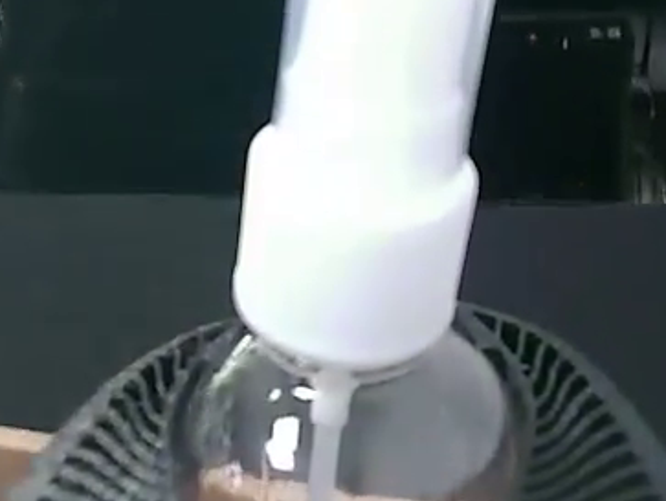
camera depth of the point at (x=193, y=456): 0.10 meters.
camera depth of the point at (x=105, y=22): 0.58 meters.
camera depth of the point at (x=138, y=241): 0.35 meters.
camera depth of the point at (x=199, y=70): 0.60 meters.
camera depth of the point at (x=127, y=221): 0.36 meters.
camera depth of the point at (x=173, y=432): 0.10 meters.
